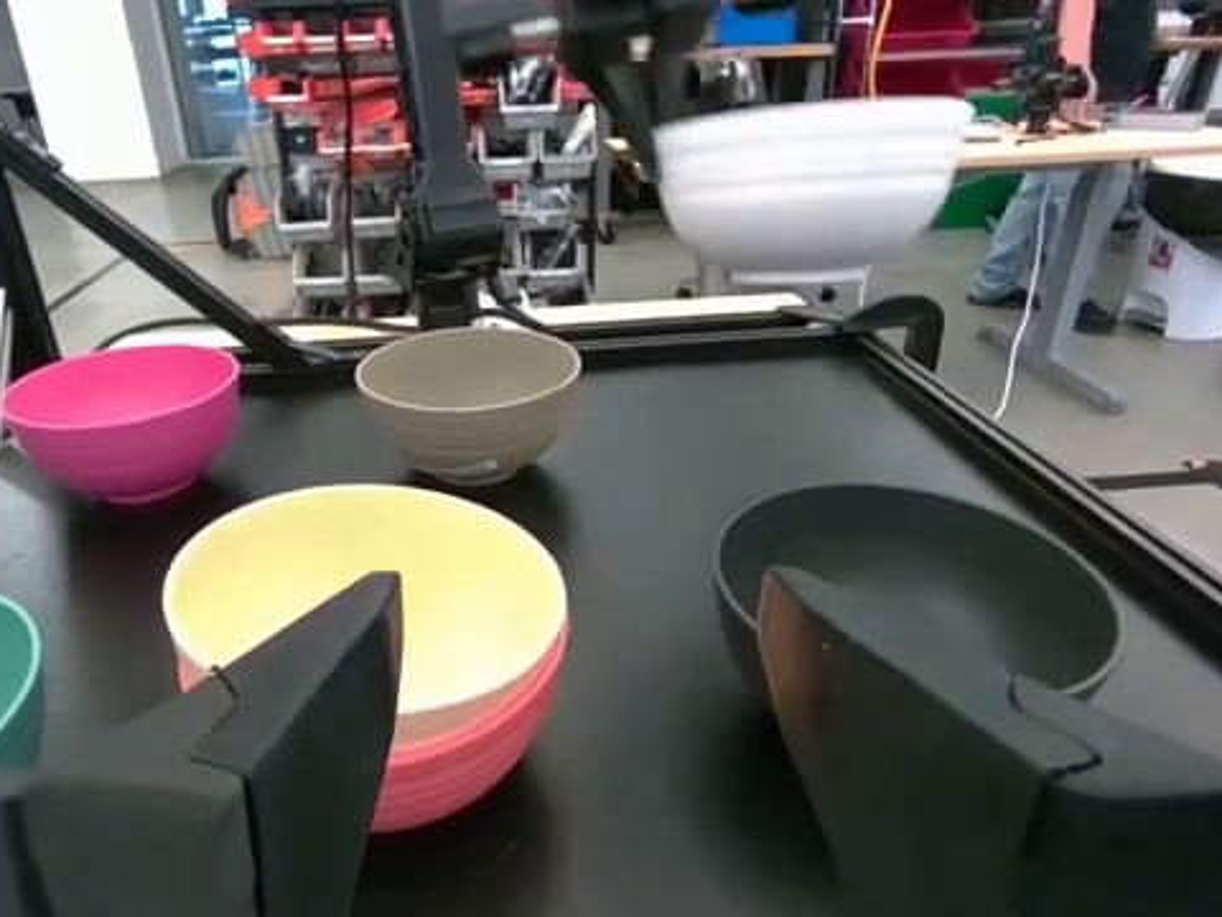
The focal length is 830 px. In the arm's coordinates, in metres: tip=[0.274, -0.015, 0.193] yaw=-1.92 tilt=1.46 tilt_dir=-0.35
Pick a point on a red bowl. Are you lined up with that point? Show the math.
Red bowl: at (449, 750)
Where the gripper would land, going straight down: below the picture
Gap right in the picture ≈ -0.034 m
Gap up in the picture ≈ 0.105 m
Picture right, in the arm's axes = (cos(yaw), sin(yaw)) = (cos(-1.92), sin(-1.92)) = (-0.342, -0.940)
Picture up, in the arm's axes = (-sin(yaw), cos(yaw)) = (0.940, -0.342)
Move = gap right × picture right + gap up × picture up = -0.034 × (-0.342, -0.940) + 0.105 × (0.940, -0.342) = (0.110, -0.004) m
Target = tip + move = (0.274, -0.015) + (0.110, -0.004) = (0.384, -0.019) m
Distance to move = √(0.110² + (-0.004)²) = 0.110 m
Lined up (within 0.02 m)? 0.110 ≥ 0.02, so no
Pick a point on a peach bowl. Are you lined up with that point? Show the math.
Peach bowl: at (464, 604)
Where the gripper would land, going straight down: below the picture
Gap right in the picture ≈ -0.034 m
Gap up in the picture ≈ 0.204 m
Picture right, in the arm's axes = (cos(yaw), sin(yaw)) = (cos(-1.92), sin(-1.92)) = (-0.342, -0.940)
Picture up, in the arm's axes = (-sin(yaw), cos(yaw)) = (0.940, -0.342)
Move = gap right × picture right + gap up × picture up = -0.034 × (-0.342, -0.940) + 0.204 × (0.940, -0.342) = (0.203, -0.038) m
Target = tip + move = (0.274, -0.015) + (0.203, -0.038) = (0.477, -0.053) m
Distance to move = √(0.203² + (-0.038)²) = 0.207 m
Lined up (within 0.02 m)? 0.207 ≥ 0.02, so no
